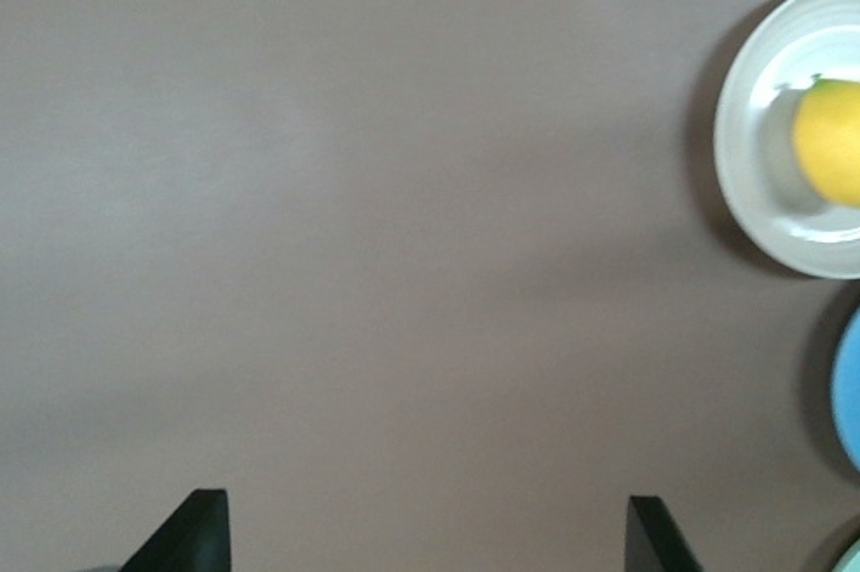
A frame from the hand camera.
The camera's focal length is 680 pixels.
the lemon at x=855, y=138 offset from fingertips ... Right by 24.2 cm / up by 12.2 cm / forward by 25.3 cm
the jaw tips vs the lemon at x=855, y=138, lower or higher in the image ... Lower
